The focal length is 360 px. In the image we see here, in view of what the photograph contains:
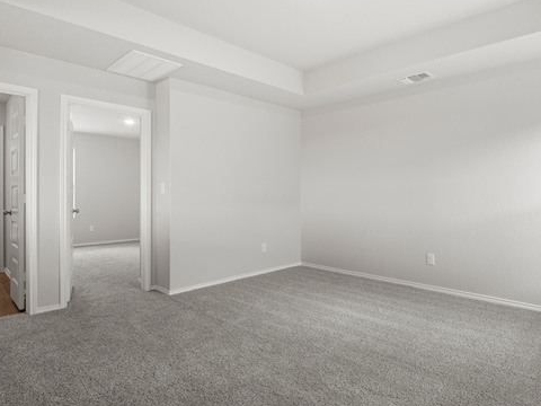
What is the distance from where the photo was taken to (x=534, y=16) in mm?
2599

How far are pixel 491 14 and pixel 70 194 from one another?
4.15 meters

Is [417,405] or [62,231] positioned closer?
[417,405]

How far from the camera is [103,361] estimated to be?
2.41 meters

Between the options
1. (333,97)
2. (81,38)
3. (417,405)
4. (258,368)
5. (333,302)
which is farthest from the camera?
(333,97)

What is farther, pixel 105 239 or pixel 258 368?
pixel 105 239

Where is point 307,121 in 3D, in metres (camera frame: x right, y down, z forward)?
(0.54, -1.19, 5.21)

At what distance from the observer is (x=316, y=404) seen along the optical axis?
6.10 feet

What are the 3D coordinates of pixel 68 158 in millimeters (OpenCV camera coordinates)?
(-1883, -422, 3547)

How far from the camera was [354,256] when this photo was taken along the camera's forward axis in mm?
4651

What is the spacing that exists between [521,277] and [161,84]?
411cm

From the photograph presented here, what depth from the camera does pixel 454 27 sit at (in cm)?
304

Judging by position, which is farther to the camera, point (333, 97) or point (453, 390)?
point (333, 97)

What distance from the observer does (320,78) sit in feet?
13.9

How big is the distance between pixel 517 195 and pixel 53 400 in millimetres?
3818

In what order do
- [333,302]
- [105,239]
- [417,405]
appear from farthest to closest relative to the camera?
[105,239], [333,302], [417,405]

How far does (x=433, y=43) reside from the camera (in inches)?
125

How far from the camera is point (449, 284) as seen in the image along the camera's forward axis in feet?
12.3

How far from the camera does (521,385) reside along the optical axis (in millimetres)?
1949

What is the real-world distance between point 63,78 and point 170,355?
267 cm

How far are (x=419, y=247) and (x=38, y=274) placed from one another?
3786 mm

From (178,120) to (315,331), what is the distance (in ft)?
8.37

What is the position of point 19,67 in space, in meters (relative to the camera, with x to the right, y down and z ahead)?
(-2.12, -1.16, 3.22)
